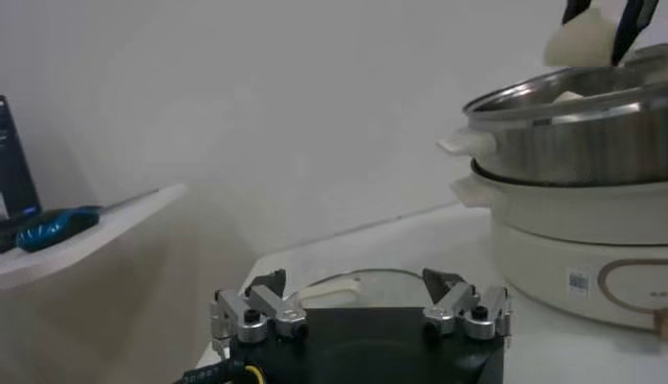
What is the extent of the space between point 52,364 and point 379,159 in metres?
0.981

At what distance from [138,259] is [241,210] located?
0.920 feet

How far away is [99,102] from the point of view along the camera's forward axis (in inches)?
27.17

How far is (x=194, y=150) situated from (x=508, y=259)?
1.996 feet

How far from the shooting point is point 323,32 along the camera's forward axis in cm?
63.5

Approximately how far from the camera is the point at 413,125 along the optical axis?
673 mm

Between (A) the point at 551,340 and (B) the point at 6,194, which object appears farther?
(B) the point at 6,194

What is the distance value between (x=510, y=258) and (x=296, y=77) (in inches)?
19.21

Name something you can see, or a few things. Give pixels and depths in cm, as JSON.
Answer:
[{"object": "steamer", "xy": [585, 136], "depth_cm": 26.4}, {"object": "cover", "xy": [386, 274], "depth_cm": 52.5}]

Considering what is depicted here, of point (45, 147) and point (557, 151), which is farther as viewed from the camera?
point (45, 147)

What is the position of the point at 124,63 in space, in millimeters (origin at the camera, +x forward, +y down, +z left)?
(667, -259, 418)

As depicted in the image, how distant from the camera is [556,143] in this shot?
0.281 metres

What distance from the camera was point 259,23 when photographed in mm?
636

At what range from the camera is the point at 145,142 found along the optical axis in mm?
708

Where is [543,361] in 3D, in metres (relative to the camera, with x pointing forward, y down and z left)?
(0.307, 0.150, -0.187)

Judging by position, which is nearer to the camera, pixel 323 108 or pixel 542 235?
pixel 542 235

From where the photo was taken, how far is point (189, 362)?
2.805 feet

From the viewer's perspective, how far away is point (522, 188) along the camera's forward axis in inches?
12.73
